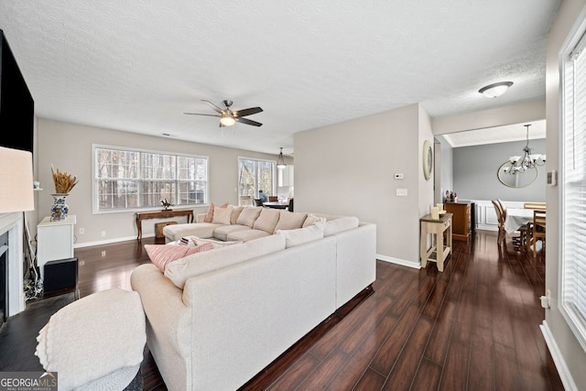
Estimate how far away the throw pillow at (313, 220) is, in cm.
305.9
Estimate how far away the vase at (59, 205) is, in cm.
308.8
